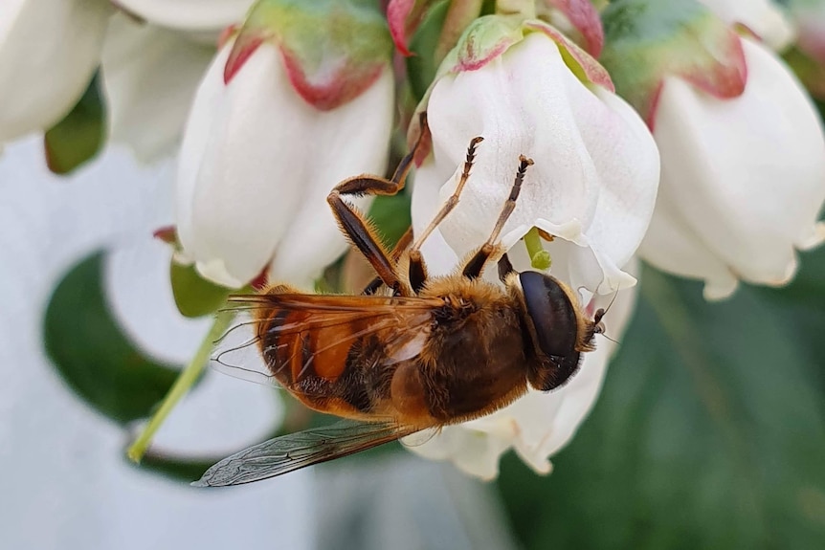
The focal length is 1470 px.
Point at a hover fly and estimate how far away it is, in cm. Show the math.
Location: (408, 339)
Edge pixels: (198, 482), (554, 278)
Size in the image = √((554 - 198)² + (482 - 278)²) = 410 px
Actual size ≈ 1.6 cm
Distance = focal length · actual size / size in the image = 1470 · 1.6 / 410 = 5.7 cm
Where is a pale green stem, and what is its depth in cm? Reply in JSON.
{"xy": [180, 385], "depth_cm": 6.0}
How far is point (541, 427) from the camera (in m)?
0.059
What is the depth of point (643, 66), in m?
0.056
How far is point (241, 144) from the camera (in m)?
0.054
